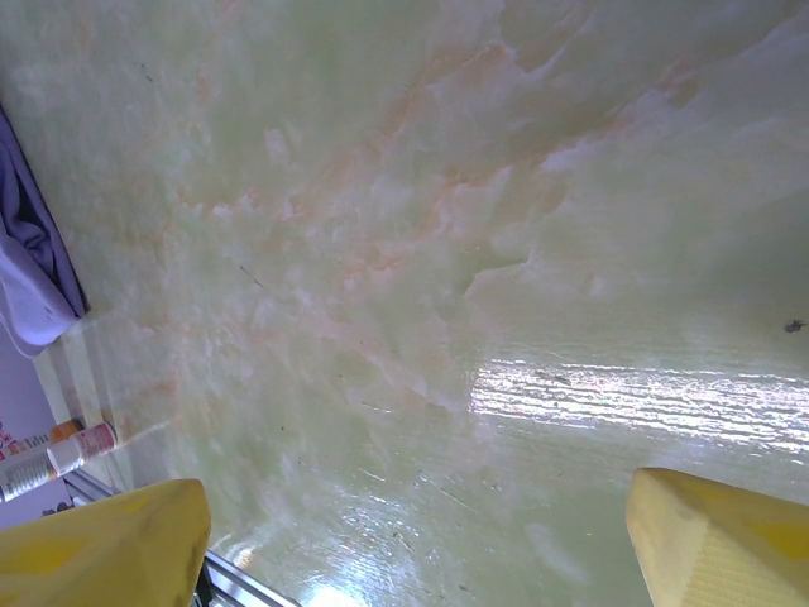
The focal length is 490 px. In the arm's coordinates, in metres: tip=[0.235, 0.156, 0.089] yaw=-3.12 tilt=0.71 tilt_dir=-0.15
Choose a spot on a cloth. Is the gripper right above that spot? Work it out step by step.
Cloth: at (43, 302)
Going straight down, the gripper lands at: (579, 360)
Gap right in the image ≈ -0.436 m
Gap up in the image ≈ -0.055 m, ignoring height (the point only appears above the landing spot because of the viewpoint)
Image right, in the arm's axes = (cos(yaw), sin(yaw)) = (cos(-3.12), sin(-3.12)) = (-1.000, -0.022)
Image up, in the arm's axes = (-sin(yaw), cos(yaw)) = (0.022, -1.000)
Move = gap right * image right + gap up * image up = -0.436 * (-1.000, -0.022) + (-0.055) * (0.022, -1.000) = (0.435, 0.065) m
Goal = tip + move = (0.235, 0.156) + (0.435, 0.065) = (0.670, 0.221) m
Length of the move = sqrt(0.435^2 + 0.065^2) = 0.440 m
Lined up (within 0.02 m)? 0.440 >= 0.02, so no
